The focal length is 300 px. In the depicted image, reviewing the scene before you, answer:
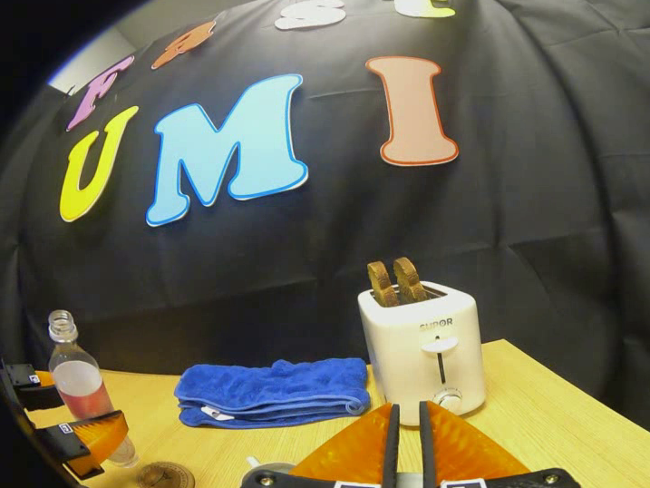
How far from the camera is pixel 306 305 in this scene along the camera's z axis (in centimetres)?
50.2

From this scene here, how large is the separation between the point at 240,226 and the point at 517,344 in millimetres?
593

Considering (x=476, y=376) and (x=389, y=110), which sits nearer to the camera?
(x=476, y=376)

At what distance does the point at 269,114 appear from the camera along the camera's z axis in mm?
520

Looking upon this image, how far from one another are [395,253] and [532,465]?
42.7 centimetres

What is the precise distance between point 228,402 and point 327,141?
520mm

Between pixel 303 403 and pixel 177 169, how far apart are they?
530mm

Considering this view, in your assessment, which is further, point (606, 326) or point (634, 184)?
point (606, 326)

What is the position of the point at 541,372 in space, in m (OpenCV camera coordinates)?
(0.292, 0.201, 0.279)

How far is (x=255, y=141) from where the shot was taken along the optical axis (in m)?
0.515

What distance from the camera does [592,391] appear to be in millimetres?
302

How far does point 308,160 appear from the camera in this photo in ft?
1.682

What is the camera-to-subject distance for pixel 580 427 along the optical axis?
5.49 inches

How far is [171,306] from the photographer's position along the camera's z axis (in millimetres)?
518

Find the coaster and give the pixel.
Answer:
(166, 481)

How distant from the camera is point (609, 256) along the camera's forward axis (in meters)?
0.309

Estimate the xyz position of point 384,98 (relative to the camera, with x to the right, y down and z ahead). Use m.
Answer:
(0.098, -0.342, 0.518)

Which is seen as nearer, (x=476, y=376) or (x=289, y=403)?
(x=476, y=376)
